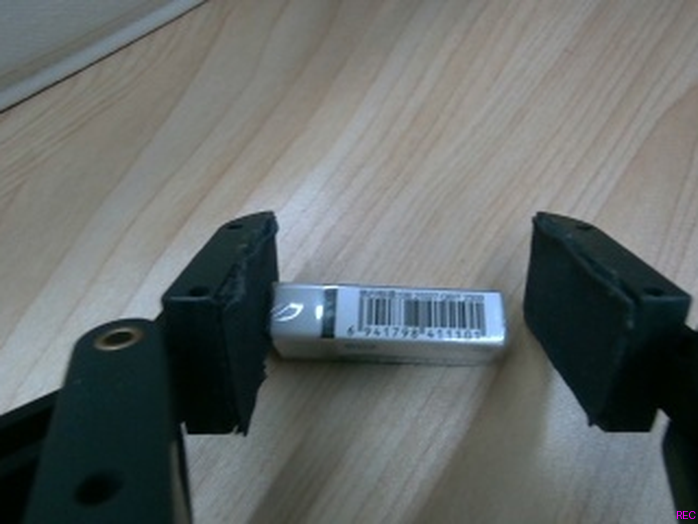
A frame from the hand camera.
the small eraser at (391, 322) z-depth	9cm
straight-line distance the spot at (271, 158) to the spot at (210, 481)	8cm
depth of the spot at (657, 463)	9cm
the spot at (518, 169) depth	12cm
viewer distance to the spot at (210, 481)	9cm
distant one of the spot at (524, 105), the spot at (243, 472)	the spot at (524, 105)
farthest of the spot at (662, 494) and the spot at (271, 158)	the spot at (271, 158)
